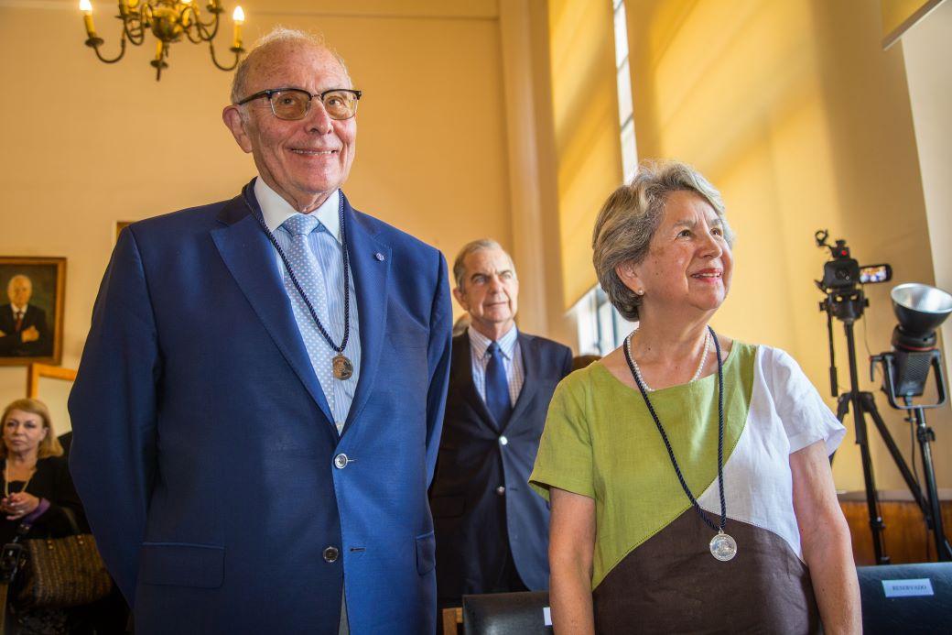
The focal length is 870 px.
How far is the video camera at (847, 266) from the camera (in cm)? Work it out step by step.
Opposite edges: (816, 280), (891, 280)
Physical span ≈ 27.6 cm
Apparent span = 891 - 816 = 75 px
Distance from the camera = focal length · physical span / apparent span = 870 · 27.6 / 75 = 320.2 cm
